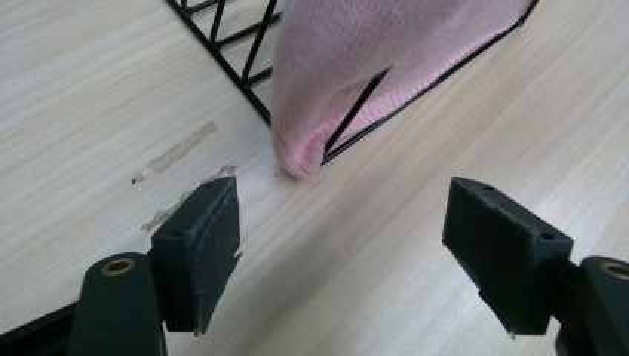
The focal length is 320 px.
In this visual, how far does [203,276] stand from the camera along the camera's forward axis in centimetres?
7.4

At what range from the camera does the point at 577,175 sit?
188 mm

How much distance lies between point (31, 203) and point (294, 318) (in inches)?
5.32

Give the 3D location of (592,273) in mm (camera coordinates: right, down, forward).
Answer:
(53, 18, 61)

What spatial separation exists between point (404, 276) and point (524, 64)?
0.169 metres

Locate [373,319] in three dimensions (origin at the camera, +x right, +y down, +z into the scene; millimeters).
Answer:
(27, 65, 149)

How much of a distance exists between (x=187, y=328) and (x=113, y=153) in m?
0.128

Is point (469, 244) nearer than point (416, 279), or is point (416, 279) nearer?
point (469, 244)

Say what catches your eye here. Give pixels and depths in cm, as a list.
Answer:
- cloth (371, 67): 9.2 cm

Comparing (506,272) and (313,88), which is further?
(313,88)

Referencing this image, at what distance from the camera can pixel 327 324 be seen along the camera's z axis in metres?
0.146

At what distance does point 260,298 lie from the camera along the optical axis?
0.147 m

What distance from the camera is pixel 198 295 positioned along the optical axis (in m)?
0.071

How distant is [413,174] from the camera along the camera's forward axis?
177 mm

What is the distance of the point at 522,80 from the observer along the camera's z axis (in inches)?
8.26

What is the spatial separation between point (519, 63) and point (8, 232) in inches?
11.98

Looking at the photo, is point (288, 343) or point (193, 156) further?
point (193, 156)

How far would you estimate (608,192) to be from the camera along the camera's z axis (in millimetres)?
186
